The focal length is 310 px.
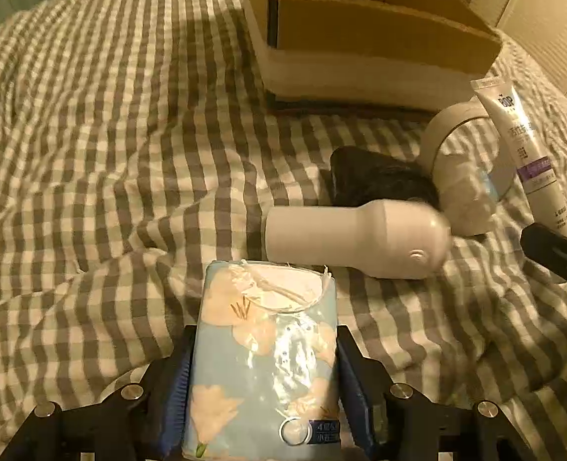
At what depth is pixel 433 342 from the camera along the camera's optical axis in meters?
0.136

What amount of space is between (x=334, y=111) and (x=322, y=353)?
0.194 meters

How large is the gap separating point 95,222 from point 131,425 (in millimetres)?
158

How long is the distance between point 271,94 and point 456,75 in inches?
5.84

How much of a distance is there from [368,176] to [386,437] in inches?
5.77

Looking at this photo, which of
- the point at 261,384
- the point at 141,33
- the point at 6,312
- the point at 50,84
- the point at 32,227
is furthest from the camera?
the point at 141,33

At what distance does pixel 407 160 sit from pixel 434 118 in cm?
4.1

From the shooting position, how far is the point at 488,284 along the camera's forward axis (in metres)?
0.163

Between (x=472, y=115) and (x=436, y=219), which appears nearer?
(x=436, y=219)

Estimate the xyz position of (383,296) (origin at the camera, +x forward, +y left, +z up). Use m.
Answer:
(0.157, -0.054, -0.035)

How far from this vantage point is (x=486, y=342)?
144mm

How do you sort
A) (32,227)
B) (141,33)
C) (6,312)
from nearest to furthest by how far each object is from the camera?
(6,312) < (32,227) < (141,33)

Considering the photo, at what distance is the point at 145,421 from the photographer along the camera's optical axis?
0.208 feet

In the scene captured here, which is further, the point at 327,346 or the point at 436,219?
the point at 436,219

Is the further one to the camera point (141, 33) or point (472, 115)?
point (141, 33)

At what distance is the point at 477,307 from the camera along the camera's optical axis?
0.153m

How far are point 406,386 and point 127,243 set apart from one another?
0.571 ft

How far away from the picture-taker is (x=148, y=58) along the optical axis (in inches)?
10.05

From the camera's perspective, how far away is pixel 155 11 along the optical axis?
29.0 cm

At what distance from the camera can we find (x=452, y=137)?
0.231 meters

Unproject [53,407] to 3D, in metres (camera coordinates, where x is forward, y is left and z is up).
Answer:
(0.056, 0.063, -0.048)

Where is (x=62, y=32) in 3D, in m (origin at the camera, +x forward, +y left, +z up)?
(0.250, 0.270, 0.260)

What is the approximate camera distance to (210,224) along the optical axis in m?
0.170
